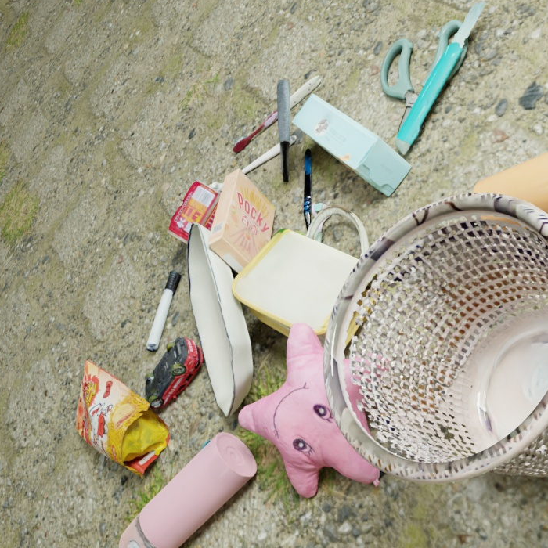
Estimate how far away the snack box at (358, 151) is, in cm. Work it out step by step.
Edges: (303, 105), (402, 181)
Actual size ≈ 16.2 cm
Size in the image = √((402 - 303)² + (181 - 105)²) = 125 px
Focal length ≈ 720 px
Depth = focal length × actual size / size in the image = 720 × 16.2 / 125 = 93.3 cm
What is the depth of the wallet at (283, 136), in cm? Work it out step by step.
Edges: (283, 78), (283, 181)
Actual size ≈ 14.3 cm
Size in the image = 181 - 78 = 103 px
Depth = focal length × actual size / size in the image = 720 × 14.3 / 103 = 100.0 cm
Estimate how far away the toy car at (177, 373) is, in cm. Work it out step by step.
Edges: (194, 342), (150, 406)
Actual size ≈ 10.9 cm
Size in the image = √((194 - 150)² + (406 - 342)²) = 78 px
Depth = focal length × actual size / size in the image = 720 × 10.9 / 78 = 100.6 cm
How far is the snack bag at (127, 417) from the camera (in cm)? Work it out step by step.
Edges: (81, 381), (166, 446)
Actual size ≈ 15.5 cm
Size in the image = √((166 - 81)² + (446 - 381)²) = 107 px
Depth = focal length × actual size / size in the image = 720 × 15.5 / 107 = 104.3 cm
